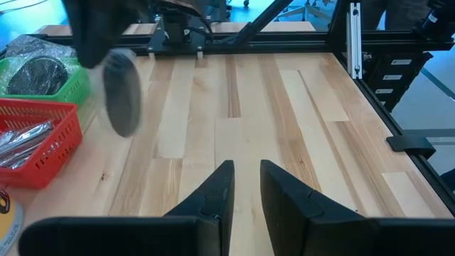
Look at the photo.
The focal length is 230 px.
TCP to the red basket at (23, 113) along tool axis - 223 mm
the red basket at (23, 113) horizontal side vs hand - Left
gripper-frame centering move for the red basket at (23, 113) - Left: 312 mm, down: 35 mm
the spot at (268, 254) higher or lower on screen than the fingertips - Lower
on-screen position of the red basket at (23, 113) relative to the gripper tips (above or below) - Above
